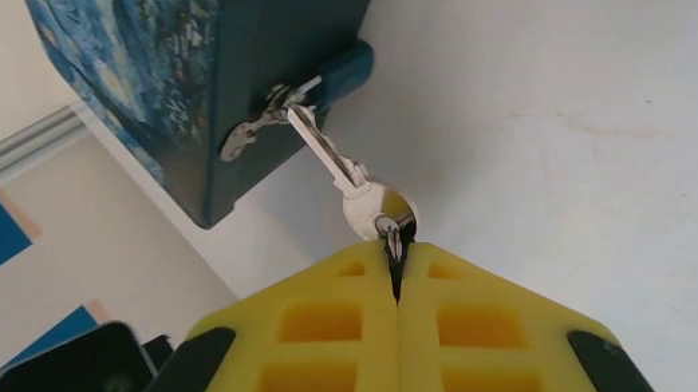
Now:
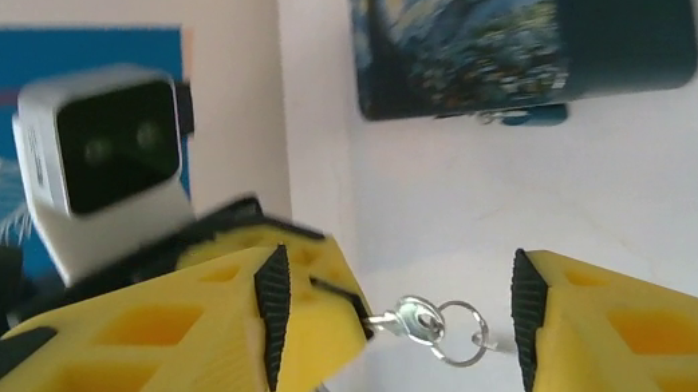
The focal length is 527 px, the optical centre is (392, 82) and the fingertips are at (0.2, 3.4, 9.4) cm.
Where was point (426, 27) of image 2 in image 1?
[136, 74]
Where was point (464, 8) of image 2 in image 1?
[123, 12]
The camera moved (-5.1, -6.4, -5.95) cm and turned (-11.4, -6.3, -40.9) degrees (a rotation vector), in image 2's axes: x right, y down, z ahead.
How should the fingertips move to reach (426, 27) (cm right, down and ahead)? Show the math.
Match in image 1: (136, 74)
Lens distortion: small
Without the rotation = (136, 74) rotated by (11.4, 6.3, 40.9) degrees = (292, -171)
Shift in y = -171 - 27 = -198 px
Pixels from centre = -171 - 82 = -253 px
Depth = (focal length * move down - pixels from centre * move ahead) / shift = (527 * (-6.4) - (-253) * (-5.95)) / (-198) = (-3372.8 - 1505.35) / (-198) = -4878.15 / (-198) = 24.6 cm
Right of the camera = (x - centre x) * depth / focal length = (426 - 392) * 24.6 / 527 = 1.6 cm
Down from the camera = (y - centre y) * depth / focal length = (27 - 82) * 24.6 / 527 = -2.6 cm
Offset = (right, down, depth) - fingertips = (1.6, -2.6, 24.6) - (0.2, 3.4, 9.4) = (1.4, -6.0, 15.2) cm
Would closing now pinch that exact spot? no
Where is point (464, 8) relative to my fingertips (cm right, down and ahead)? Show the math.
Match in image 1: (123, 12)
Lens distortion: small
Without the rotation = (123, 12) rotated by (11.4, 6.3, 40.9) degrees = (320, -234)
Shift in y = -234 - 8 = -242 px
Pixels from centre = -234 - 82 = -316 px
Depth = (focal length * move down - pixels from centre * move ahead) / shift = (527 * (-6.4) - (-316) * (-5.95)) / (-242) = (-3372.8 - 1880.2) / (-242) = -5253 / (-242) = 21.7 cm
Right of the camera = (x - centre x) * depth / focal length = (464 - 392) * 21.7 / 527 = 3.0 cm
Down from the camera = (y - centre y) * depth / focal length = (8 - 82) * 21.7 / 527 = -3.0 cm
Offset = (right, down, depth) - fingertips = (3.0, -3.0, 21.7) - (0.2, 3.4, 9.4) = (2.8, -6.4, 12.3) cm
Would closing now pinch that exact spot? no
